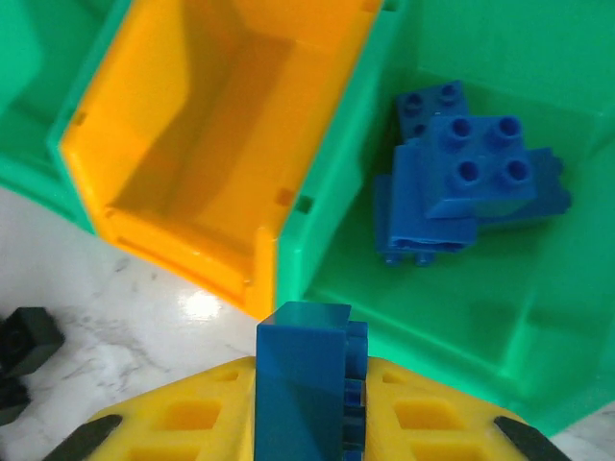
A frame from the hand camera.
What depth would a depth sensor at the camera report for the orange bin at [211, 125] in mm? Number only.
252
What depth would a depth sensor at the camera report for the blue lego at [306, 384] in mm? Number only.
78
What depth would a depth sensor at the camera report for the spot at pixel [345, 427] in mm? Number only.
80
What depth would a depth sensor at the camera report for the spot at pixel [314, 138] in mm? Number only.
151
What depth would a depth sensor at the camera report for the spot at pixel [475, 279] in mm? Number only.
197
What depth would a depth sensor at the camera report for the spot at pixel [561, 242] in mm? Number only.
185
